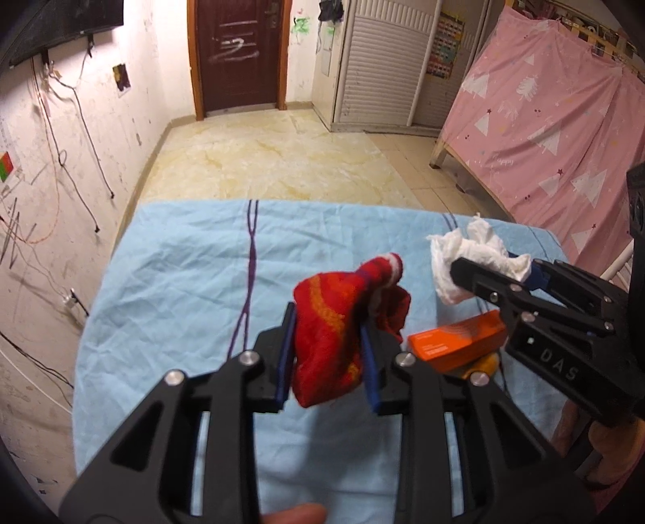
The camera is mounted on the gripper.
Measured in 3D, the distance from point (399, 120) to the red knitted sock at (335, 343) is 235.0 cm.
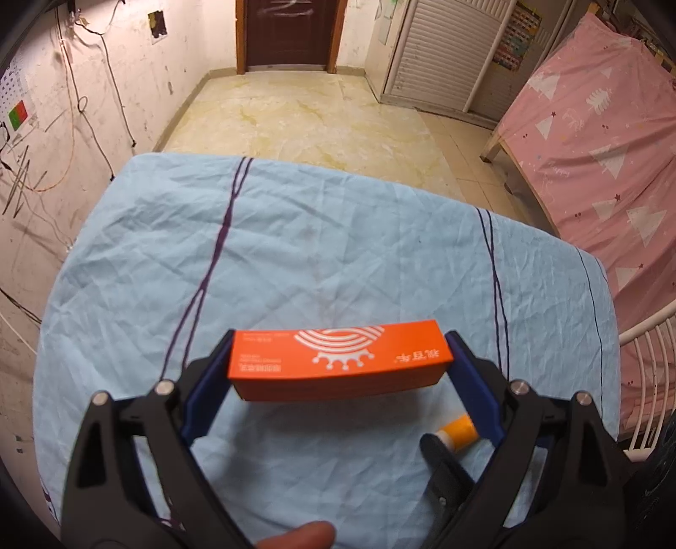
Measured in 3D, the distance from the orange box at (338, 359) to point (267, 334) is 3.0 cm.
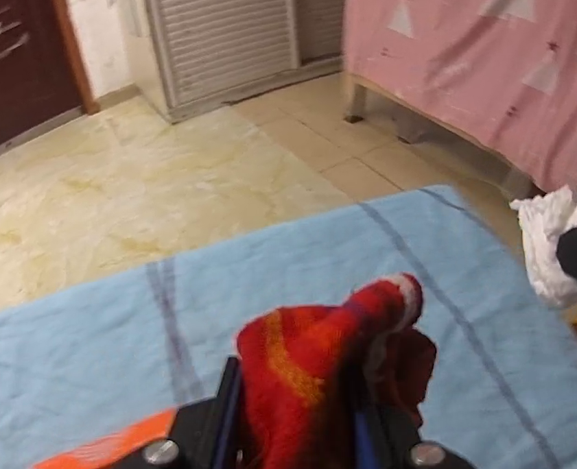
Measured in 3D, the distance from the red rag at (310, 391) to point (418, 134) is 183.8 cm.
